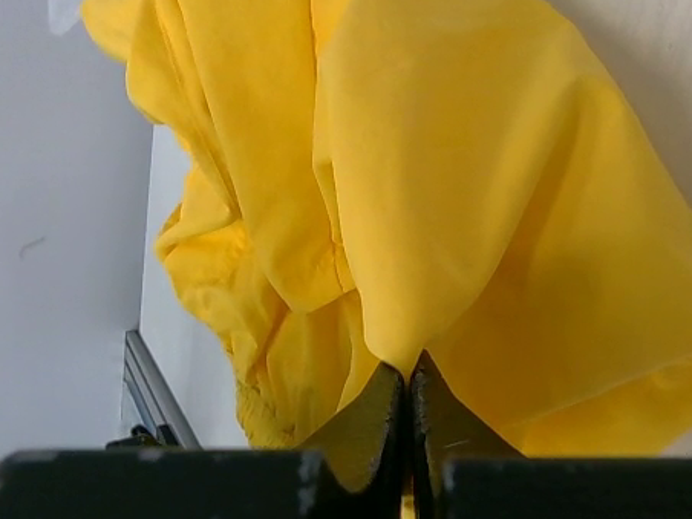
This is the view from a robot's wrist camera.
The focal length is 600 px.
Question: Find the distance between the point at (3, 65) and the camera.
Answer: I'd estimate 69.2 cm.

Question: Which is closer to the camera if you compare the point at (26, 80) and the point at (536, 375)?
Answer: The nearer one is the point at (536, 375).

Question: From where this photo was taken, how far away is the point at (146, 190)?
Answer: Roughly 80.0 cm from the viewpoint.

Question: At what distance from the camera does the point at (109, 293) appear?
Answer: The camera is 81.8 cm from the point at (109, 293).

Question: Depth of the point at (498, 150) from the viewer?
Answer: Around 18.8 cm.

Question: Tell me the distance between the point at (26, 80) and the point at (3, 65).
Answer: roughly 2.4 cm

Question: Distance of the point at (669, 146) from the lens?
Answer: The point at (669, 146) sits about 18.5 cm away.

